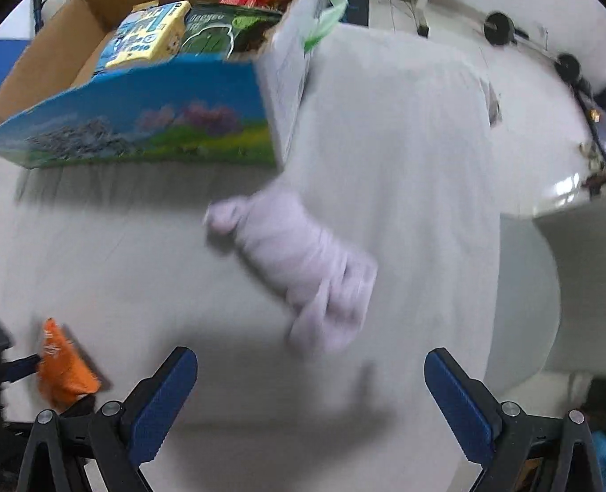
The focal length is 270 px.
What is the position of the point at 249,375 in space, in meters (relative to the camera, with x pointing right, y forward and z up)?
(-0.036, 0.167, -0.086)

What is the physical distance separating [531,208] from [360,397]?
131.2 centimetres

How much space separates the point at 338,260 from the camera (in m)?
0.161

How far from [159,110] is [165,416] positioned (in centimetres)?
13.3

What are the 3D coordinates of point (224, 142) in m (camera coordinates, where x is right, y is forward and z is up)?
(-0.045, 0.149, 0.061)

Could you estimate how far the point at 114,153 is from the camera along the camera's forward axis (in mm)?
166

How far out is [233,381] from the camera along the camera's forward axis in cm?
16.7

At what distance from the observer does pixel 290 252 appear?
6.13 inches

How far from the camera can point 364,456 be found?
0.515 feet

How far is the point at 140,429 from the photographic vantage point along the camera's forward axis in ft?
0.187

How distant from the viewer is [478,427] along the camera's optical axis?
56 millimetres

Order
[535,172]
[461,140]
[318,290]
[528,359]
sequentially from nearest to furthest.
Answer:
[318,290] → [461,140] → [528,359] → [535,172]

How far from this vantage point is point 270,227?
0.157 metres

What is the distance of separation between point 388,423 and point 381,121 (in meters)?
0.228

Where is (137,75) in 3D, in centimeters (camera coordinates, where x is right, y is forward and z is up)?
(-6.6, 8.0, 7.1)

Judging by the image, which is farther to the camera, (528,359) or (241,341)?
(528,359)

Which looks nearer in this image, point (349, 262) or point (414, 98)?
point (349, 262)

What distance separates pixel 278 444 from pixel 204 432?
57 millimetres

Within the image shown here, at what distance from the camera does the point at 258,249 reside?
15.8 cm

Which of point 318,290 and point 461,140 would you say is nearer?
point 318,290

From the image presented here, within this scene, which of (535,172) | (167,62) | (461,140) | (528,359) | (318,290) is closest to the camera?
(167,62)

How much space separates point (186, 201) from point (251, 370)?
127mm

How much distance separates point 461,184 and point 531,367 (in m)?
0.570
